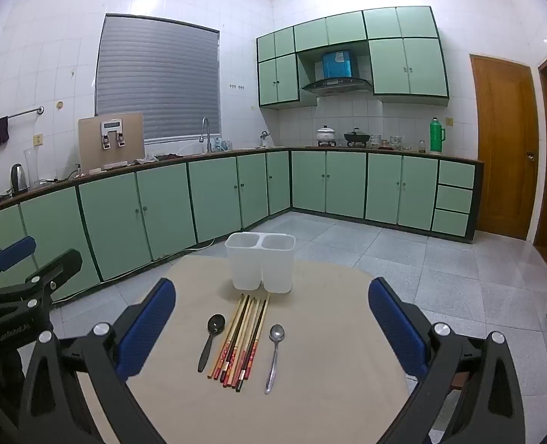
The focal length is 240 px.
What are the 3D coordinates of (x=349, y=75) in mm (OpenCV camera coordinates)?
(840, -1615, 2122)

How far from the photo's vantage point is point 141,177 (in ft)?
4.61

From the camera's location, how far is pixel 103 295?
121.1cm

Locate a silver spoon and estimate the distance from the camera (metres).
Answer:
(274, 354), 0.354 metres

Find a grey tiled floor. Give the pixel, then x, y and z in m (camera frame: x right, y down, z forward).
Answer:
(424, 264), at (1.128, 0.322, 1.472)

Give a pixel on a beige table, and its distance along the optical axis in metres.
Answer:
[309, 404], 0.255 metres

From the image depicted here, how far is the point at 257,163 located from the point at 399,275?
1.64 metres

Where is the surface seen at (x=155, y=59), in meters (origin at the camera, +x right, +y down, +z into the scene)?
(-1.145, -1.565, 1.646)

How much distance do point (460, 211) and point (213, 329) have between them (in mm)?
2207

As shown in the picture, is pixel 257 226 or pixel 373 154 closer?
pixel 373 154

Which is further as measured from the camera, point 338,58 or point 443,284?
point 338,58

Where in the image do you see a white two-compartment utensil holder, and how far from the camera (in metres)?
[260,267], 0.512 metres

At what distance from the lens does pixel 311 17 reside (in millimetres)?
2278

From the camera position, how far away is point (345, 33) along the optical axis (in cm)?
181.6

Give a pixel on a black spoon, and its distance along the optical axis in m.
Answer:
[210, 340], 0.380 m

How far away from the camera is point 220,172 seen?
1.93 m

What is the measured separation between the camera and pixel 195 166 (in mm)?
1735

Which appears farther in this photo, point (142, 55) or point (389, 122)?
point (389, 122)

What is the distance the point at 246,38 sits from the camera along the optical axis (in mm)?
2384

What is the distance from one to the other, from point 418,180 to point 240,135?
6.765 feet

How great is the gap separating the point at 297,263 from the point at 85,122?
1.69 metres

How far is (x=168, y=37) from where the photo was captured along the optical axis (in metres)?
1.65
